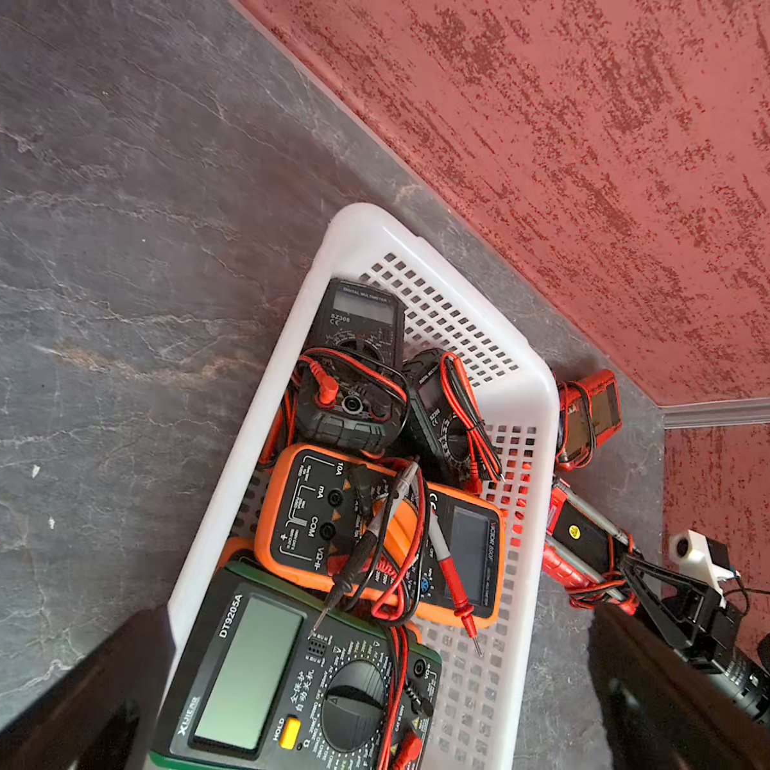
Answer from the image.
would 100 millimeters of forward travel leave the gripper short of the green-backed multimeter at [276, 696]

no

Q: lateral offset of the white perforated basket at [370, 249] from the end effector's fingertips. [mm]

4 millimeters to the left

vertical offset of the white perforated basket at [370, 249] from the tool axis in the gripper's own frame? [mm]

28 millimeters up

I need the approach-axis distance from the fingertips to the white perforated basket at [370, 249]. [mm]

250 millimeters

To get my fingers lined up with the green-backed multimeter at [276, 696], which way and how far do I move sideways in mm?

54 millimeters to the left

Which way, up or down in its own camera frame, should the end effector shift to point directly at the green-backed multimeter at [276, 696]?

down

